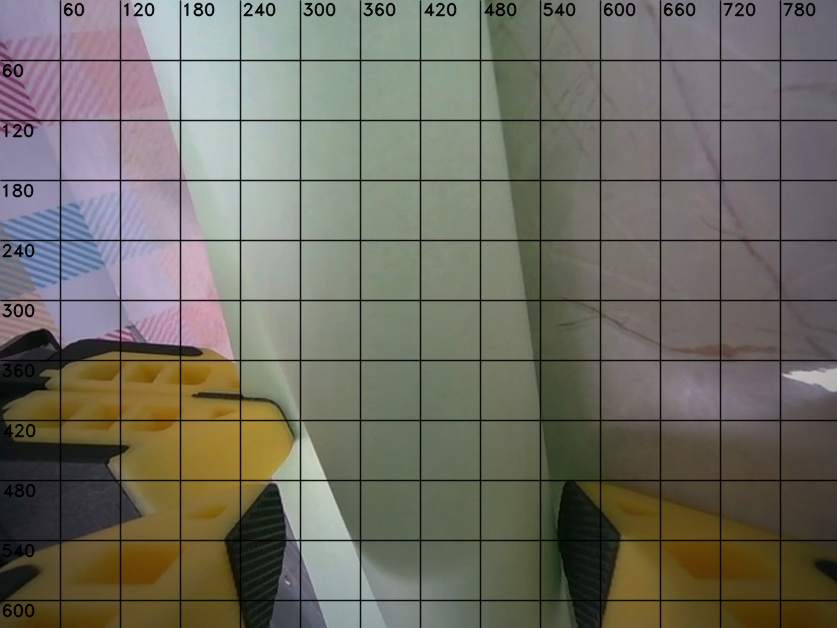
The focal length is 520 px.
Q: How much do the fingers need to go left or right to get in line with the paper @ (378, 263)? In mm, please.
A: 6 left
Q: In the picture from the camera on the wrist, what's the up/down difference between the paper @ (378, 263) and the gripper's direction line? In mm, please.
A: 49 up
